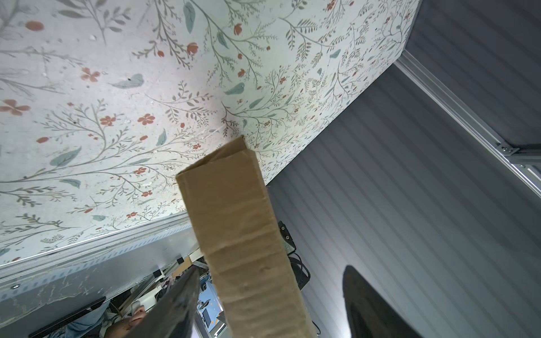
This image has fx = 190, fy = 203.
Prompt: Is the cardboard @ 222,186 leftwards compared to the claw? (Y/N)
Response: Y

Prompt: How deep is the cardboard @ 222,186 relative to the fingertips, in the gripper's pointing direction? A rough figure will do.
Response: around 0.04 metres

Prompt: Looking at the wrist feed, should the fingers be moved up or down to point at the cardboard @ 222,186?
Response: up

